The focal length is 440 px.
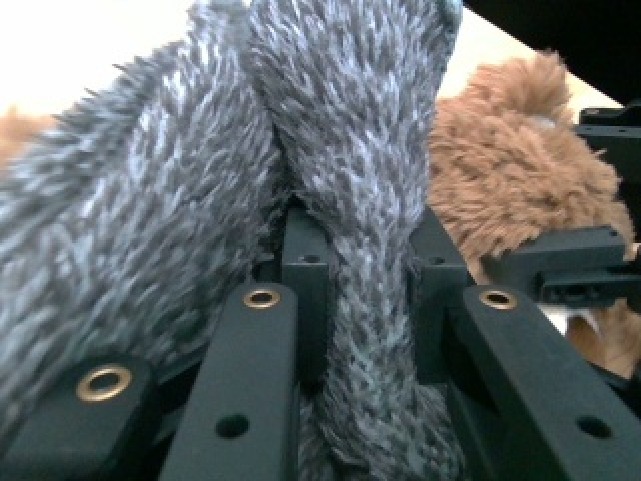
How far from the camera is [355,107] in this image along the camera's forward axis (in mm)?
87

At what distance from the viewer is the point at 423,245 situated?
86mm

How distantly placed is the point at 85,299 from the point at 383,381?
0.183 feet

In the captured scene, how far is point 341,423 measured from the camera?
8.2 cm

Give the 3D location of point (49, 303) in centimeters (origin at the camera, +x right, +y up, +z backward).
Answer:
(-4.6, -1.1, -7.4)

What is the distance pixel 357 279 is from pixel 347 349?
0.043ft

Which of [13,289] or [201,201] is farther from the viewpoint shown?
[201,201]

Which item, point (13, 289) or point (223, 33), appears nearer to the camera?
point (13, 289)

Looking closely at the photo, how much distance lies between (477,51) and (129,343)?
39.3cm

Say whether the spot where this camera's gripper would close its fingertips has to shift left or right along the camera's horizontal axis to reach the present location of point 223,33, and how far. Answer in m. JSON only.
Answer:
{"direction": "left", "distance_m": 0.027}

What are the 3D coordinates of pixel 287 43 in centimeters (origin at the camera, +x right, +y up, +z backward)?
(-0.7, 4.0, -8.7)

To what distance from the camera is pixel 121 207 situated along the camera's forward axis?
75 mm

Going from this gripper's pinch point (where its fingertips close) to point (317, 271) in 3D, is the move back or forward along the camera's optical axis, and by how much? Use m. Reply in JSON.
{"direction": "back", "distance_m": 0.028}

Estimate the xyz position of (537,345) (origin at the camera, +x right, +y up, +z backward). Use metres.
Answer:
(0.032, -0.016, -0.063)

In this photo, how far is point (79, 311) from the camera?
0.246ft

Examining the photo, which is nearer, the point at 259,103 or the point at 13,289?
the point at 13,289

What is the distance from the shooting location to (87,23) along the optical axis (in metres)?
0.308

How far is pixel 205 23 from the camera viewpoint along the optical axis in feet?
0.301

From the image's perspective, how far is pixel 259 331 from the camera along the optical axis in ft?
0.219

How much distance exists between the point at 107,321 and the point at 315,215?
0.143ft

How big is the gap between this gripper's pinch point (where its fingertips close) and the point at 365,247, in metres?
0.025

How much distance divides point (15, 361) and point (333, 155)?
0.063 meters

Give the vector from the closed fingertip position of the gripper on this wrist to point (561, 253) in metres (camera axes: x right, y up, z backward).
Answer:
(0.063, -0.008, -0.016)

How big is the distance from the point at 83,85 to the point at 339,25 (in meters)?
0.246

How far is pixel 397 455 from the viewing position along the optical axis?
0.254 ft
